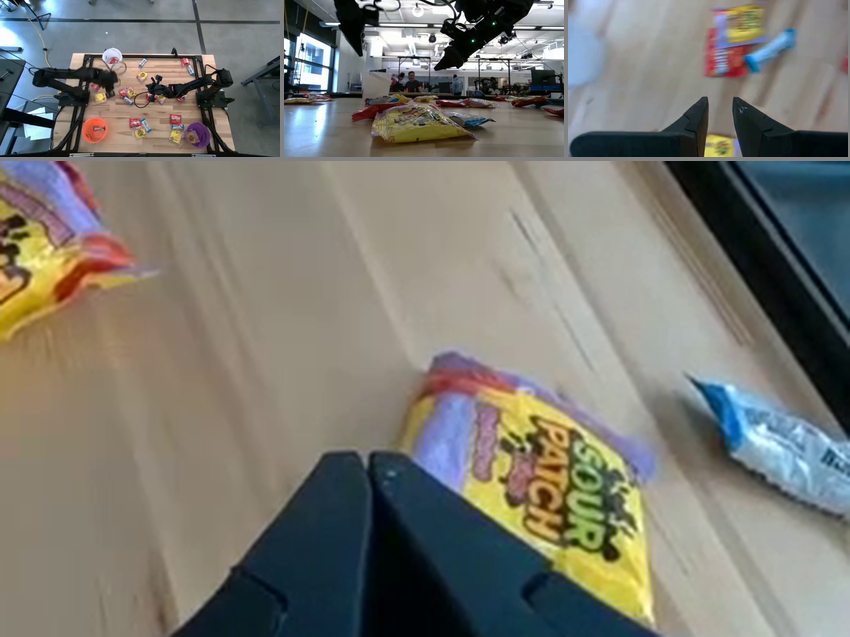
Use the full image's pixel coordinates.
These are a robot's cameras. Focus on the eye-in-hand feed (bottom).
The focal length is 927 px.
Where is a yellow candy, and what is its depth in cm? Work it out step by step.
Pixel: (532, 482)
Edge pixels: (420, 389), (645, 542)
Size in the image = sqrt((645 - 420)^2 + (542 - 389)^2) = 272 px
Real size ≈ 7.1 cm
Distance = focal length * real size / size in the image = 927 * 7.1 / 272 = 24.2 cm
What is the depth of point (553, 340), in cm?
30.8
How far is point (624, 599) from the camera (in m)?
0.23
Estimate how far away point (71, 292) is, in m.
0.22
